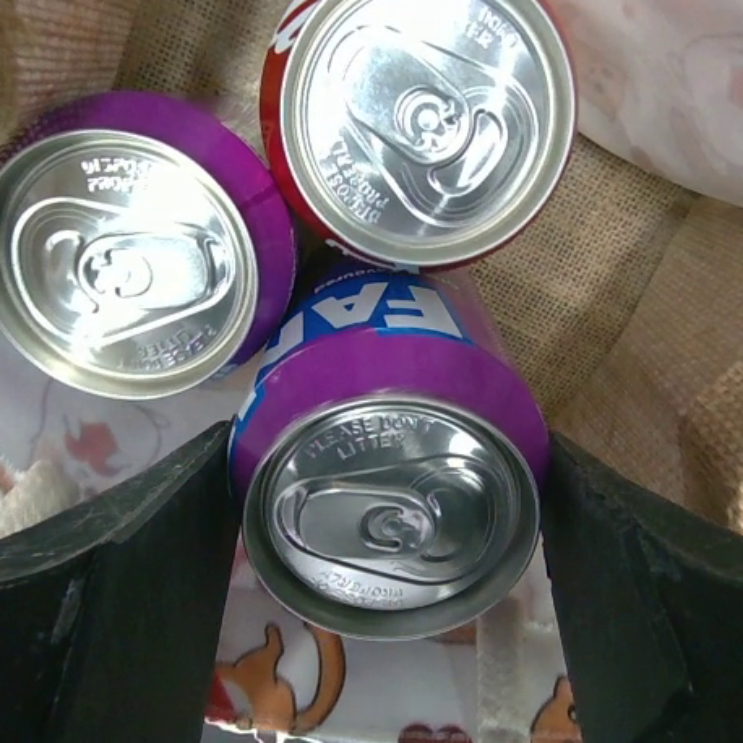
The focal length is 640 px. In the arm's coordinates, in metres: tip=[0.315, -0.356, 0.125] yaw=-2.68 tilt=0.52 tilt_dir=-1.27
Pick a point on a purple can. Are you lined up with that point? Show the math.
Purple can: at (386, 508)
Where the gripper would land: (390, 438)
Error right in the image ~ -0.004 m
Error up in the image ~ 0.006 m (as if seen from straight overhead; perspective puts the point's pixel below the landing spot)
Image right, in the arm's axes = (cos(yaw), sin(yaw)) = (cos(-2.68), sin(-2.68)) = (-0.895, -0.445)
Image up, in the arm's axes = (-sin(yaw), cos(yaw)) = (0.445, -0.895)
Move = error right * image right + error up * image up = -0.004 * (-0.895, -0.445) + 0.006 * (0.445, -0.895) = (0.006, -0.004) m
New position = tip + move = (0.315, -0.356) + (0.006, -0.004) = (0.321, -0.360) m
Distance to move = sqrt(0.006**2 + (-0.004)**2) = 0.007 m
Lined up (within 0.02 m)? 0.007 < 0.02, so yes
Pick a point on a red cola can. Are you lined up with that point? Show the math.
Red cola can: at (427, 111)
Where the gripper would land: (390, 438)
Error right in the image ~ 0.007 m
Error up in the image ~ 0.072 m
Image right, in the arm's axes = (cos(yaw), sin(yaw)) = (cos(-2.68), sin(-2.68)) = (-0.895, -0.445)
Image up, in the arm's axes = (-sin(yaw), cos(yaw)) = (0.445, -0.895)
Move = error right * image right + error up * image up = 0.007 * (-0.895, -0.445) + 0.072 * (0.445, -0.895) = (0.026, -0.068) m
New position = tip + move = (0.315, -0.356) + (0.026, -0.068) = (0.341, -0.424) m
Distance to move = sqrt(0.026**2 + (-0.068)**2) = 0.073 m
Lined up (within 0.02 m)? 0.073 >= 0.02, so no
